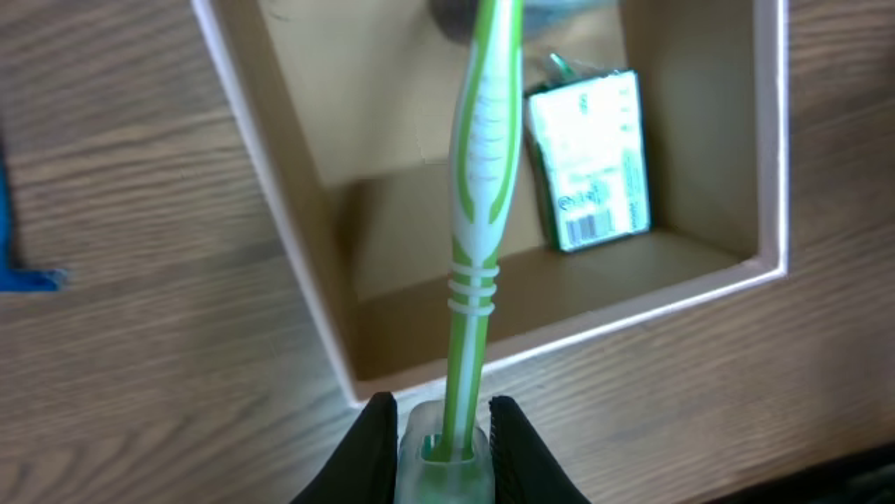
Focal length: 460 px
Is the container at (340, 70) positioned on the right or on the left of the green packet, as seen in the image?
left

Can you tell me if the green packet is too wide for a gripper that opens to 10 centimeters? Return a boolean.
false

